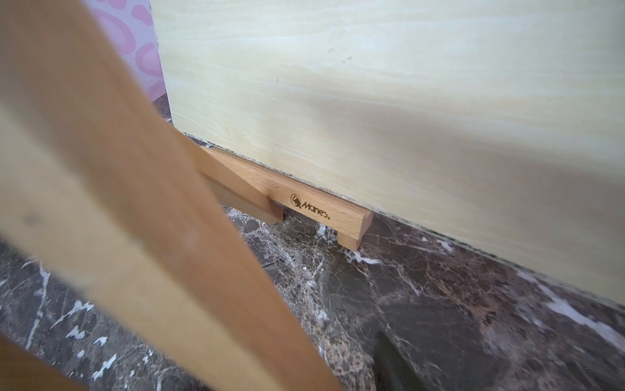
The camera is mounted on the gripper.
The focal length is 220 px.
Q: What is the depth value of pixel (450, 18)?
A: 10.4 centimetres
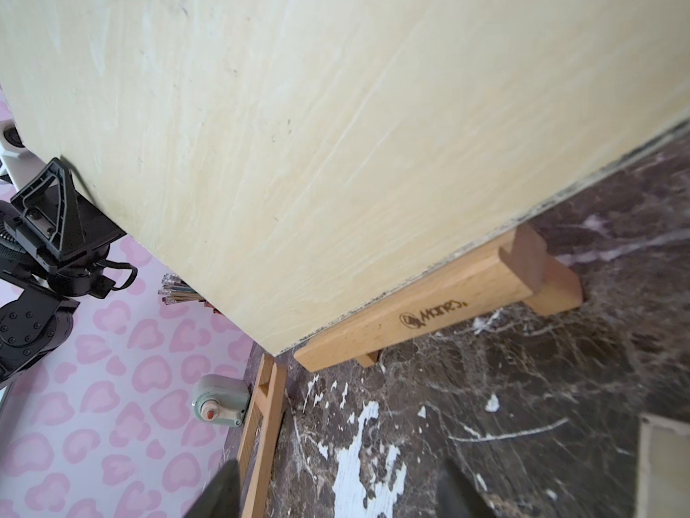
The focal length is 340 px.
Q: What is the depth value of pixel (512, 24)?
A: 8.8 centimetres
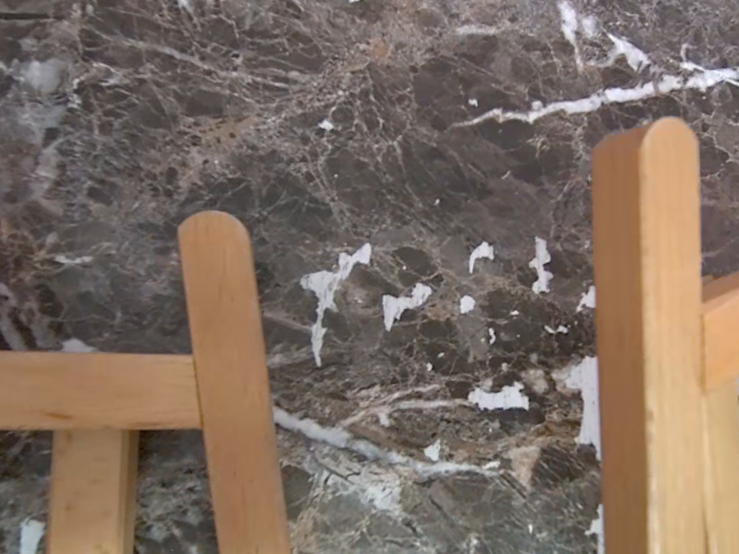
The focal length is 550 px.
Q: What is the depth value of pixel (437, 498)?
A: 18.7 centimetres
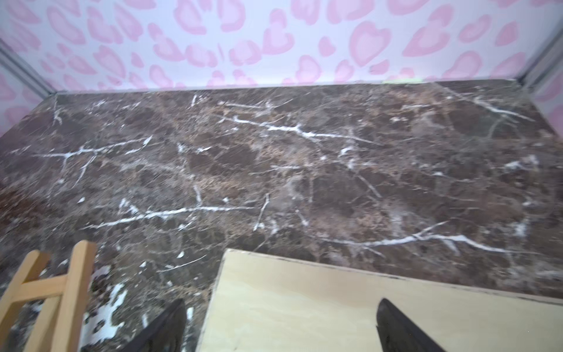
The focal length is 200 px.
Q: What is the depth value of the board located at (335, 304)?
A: 20.9 centimetres
